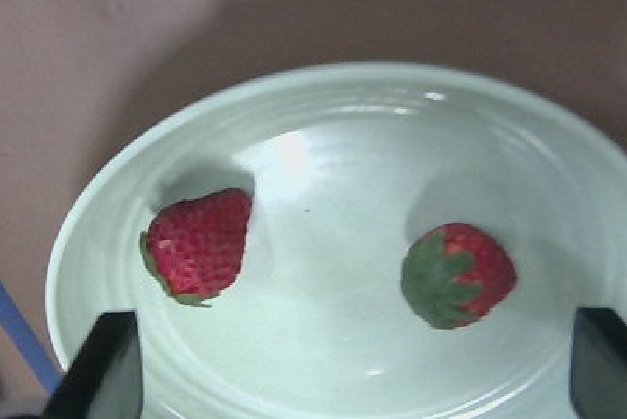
Does the strawberry seen at <461, 273> lie left or right of the jaws? Reply in plain English.
For the strawberry seen at <461, 273>, it's right.
Where along the depth axis is the strawberry seen at <461, 273>, counting from the camera? Reply in plain English.
That's 0.209 m.
How far do I shift left or right to line up with the plate seen at <305, 391>? Reply in plain English.
Close to 0.012 m to the left.
Identify whether the end effector should move up or down in the wrist image to point at the plate seen at <305, 391>. Reply in plain English.
Head down to aim at the plate seen at <305, 391>.
What forward advance puts the fingertips level with the plate seen at <305, 391>? Reply in plain English.
0.102 m or so.
